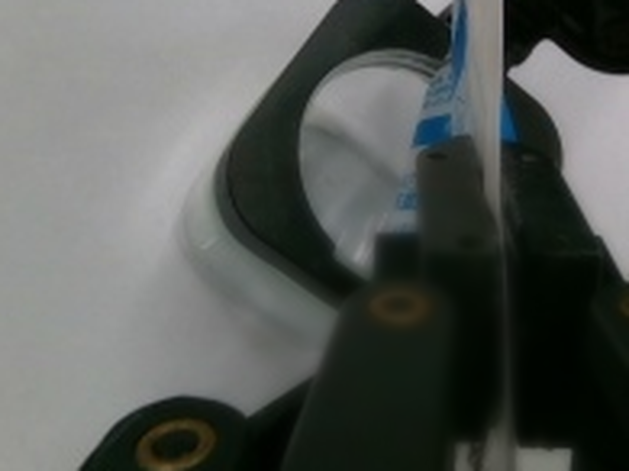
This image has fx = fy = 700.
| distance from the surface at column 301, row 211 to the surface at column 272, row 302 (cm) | 8.2 |
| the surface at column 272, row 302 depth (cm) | 23.1 |
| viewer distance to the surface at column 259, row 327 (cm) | 23.0 |
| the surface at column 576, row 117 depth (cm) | 28.4 |
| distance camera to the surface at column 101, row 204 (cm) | 22.1 |
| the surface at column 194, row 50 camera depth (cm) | 23.8 |
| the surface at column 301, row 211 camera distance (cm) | 15.4 |
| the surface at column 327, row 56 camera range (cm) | 16.1 |
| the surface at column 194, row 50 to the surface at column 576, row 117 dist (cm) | 15.8 |
